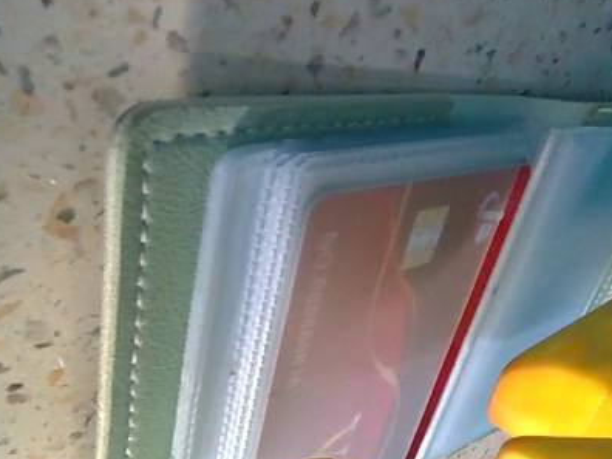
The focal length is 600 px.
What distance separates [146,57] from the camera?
0.068 m

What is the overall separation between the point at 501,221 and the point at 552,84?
0.102ft

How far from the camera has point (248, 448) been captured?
95 millimetres

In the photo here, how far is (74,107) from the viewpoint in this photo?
6.6 centimetres

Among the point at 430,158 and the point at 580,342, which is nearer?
the point at 430,158

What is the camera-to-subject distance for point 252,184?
0.074 metres

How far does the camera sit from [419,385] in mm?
123

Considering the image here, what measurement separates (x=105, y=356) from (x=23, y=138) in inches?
1.21

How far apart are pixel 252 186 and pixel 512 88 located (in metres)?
0.063

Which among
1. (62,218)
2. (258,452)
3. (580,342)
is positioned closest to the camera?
(62,218)

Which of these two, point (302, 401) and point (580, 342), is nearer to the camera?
point (302, 401)

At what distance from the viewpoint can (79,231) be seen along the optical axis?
0.073m

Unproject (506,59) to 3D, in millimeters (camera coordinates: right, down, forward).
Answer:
(36, -30, 108)

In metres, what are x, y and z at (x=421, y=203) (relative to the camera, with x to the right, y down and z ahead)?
(0.018, -0.004, 0.092)

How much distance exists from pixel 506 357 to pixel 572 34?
7.9cm

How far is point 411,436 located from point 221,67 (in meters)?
0.096

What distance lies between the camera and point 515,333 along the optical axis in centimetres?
14.7

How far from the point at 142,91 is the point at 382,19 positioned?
36 millimetres

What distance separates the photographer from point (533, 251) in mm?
130

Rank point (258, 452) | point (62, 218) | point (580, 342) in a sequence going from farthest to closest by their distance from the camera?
point (580, 342) > point (258, 452) > point (62, 218)

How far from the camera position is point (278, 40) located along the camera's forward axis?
0.077 m

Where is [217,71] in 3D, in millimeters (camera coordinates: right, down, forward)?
(-11, -19, 74)

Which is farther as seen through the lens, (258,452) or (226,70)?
(258,452)
